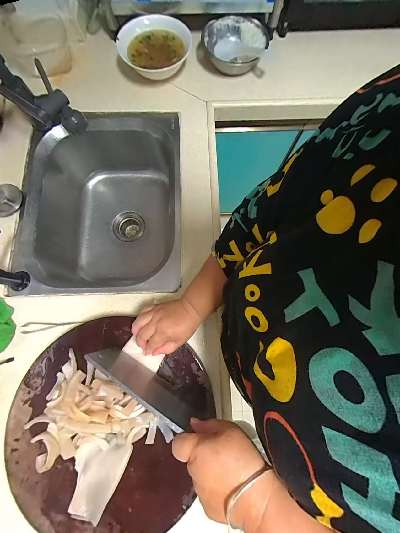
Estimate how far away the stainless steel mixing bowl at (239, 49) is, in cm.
60.1
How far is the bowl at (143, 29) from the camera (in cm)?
58.4
